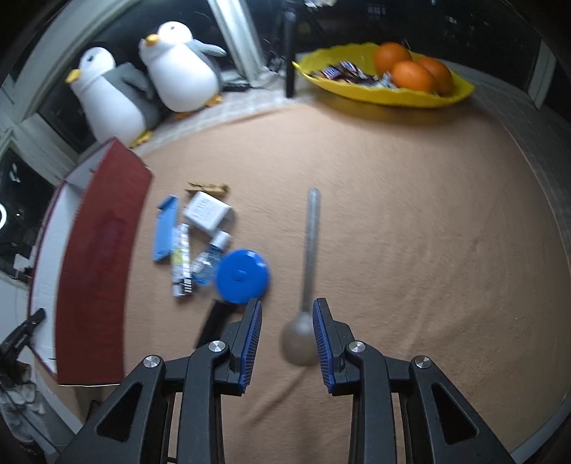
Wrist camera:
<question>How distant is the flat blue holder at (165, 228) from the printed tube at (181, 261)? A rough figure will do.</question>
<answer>~6 centimeters</answer>
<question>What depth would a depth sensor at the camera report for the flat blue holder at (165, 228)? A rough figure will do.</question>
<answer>~23 centimeters</answer>
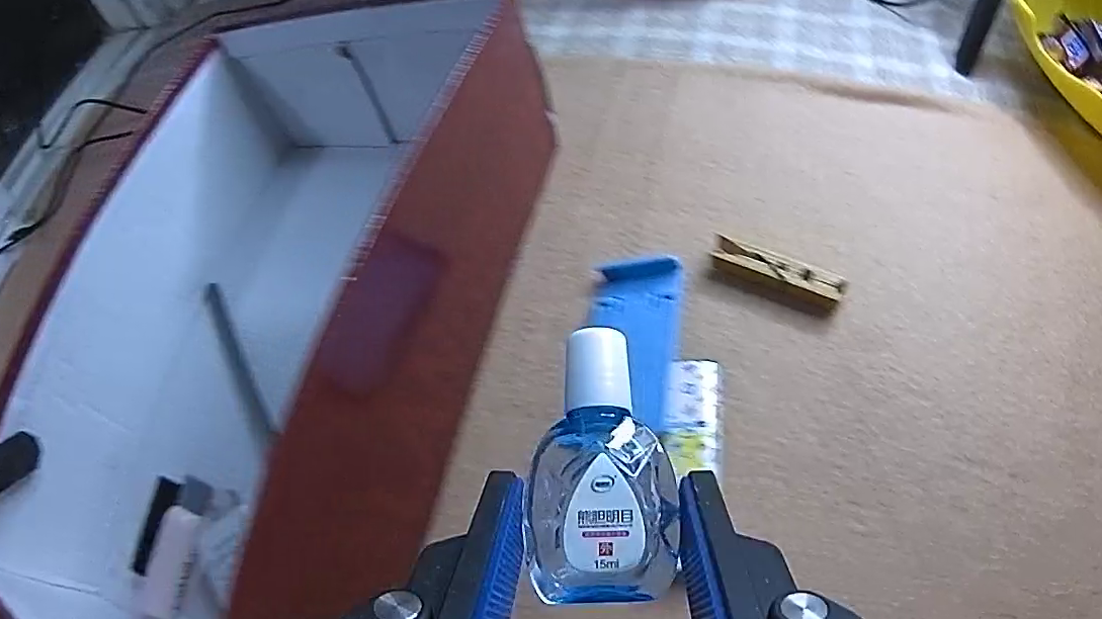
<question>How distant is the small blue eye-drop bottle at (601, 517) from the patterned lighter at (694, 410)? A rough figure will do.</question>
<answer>~13 centimeters</answer>
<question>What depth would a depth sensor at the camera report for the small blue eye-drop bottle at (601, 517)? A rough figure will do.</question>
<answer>~11 centimeters</answer>
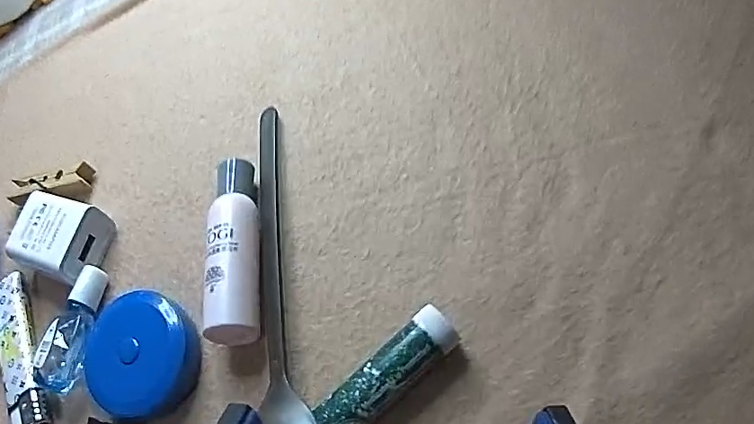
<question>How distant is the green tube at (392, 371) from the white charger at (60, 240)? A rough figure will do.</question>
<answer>~15 centimeters</answer>
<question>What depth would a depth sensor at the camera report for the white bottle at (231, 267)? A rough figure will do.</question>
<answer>~19 centimeters</answer>
